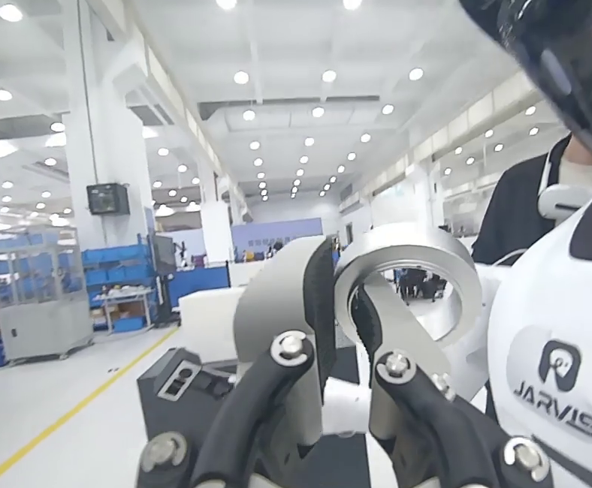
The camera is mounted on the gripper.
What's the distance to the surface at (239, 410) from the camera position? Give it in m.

About 0.08m

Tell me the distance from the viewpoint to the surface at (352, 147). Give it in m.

About 8.59m

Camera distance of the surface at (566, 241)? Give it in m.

About 0.27m

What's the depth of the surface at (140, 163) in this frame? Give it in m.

About 6.30m

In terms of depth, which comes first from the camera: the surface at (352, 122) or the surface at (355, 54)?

The surface at (355, 54)

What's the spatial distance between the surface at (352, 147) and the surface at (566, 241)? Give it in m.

About 8.70m

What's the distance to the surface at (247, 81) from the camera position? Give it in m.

About 6.93m

